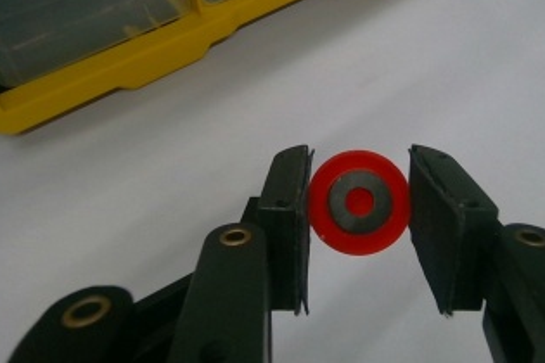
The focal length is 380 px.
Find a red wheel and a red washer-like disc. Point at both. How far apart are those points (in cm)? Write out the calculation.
Red wheel: pixel (359, 191), depth ≈ 9.4 cm
Red washer-like disc: pixel (359, 159), depth ≈ 9.4 cm
Gap across the image ≈ 0.8 cm
Depth gap = 9.4 − 9.4 = 0.0 cm
Total distance = √(gap across the image² + depth gap²) = √(0.8² + 0.0²) = 0.8 cm
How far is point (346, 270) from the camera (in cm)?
18.0
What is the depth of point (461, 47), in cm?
27.6
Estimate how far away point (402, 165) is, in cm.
21.6
